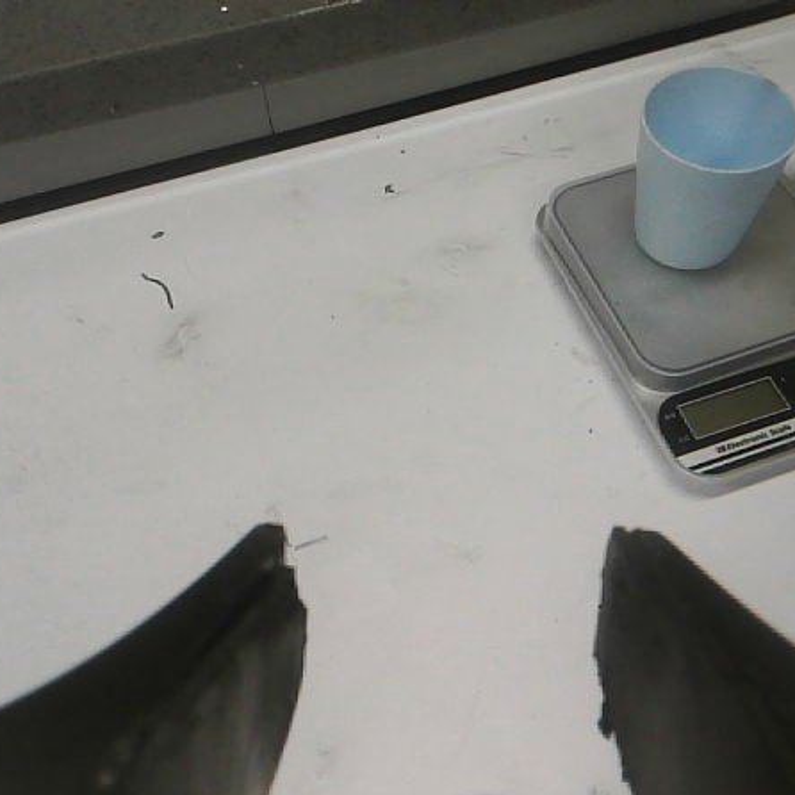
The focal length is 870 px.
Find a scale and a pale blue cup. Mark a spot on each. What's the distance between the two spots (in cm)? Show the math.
Scale: pixel (756, 366), depth ≈ 45.7 cm
Pale blue cup: pixel (717, 125), depth ≈ 45.8 cm
Difference in the image plane ≈ 12.7 cm
Depth difference = 45.8 − 45.7 = 0.1 cm
Distance = √(difference in the image plane² + depth difference²) = √(12.7² + 0.1²) = 12.7 cm
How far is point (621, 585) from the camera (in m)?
0.12
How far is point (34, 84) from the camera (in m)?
0.48
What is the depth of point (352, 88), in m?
0.57
